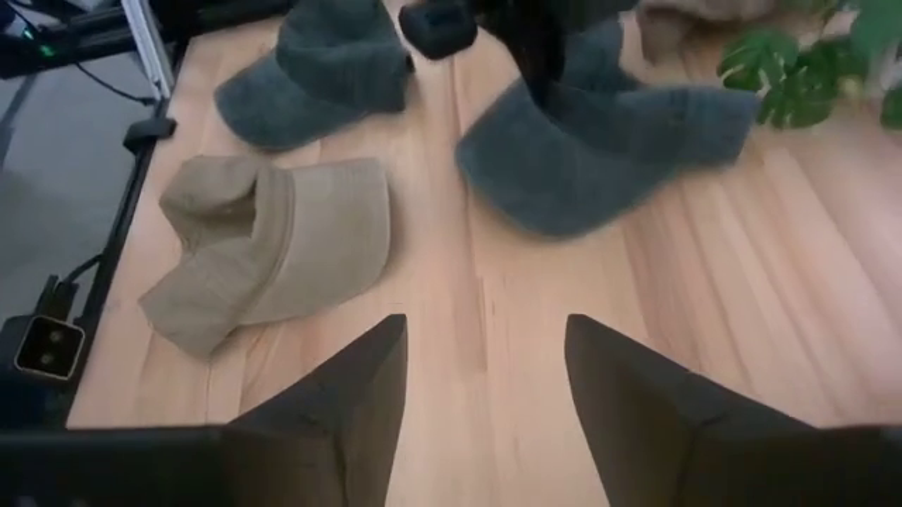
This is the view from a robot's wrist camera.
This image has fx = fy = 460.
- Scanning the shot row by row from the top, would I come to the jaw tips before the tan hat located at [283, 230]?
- no
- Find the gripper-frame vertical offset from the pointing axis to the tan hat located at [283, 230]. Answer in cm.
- 5 centimeters down
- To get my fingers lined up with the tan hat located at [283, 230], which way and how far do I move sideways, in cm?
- 13 centimeters left
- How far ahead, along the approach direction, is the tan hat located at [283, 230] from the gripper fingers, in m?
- 0.23 meters
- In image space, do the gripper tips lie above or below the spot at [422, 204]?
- below
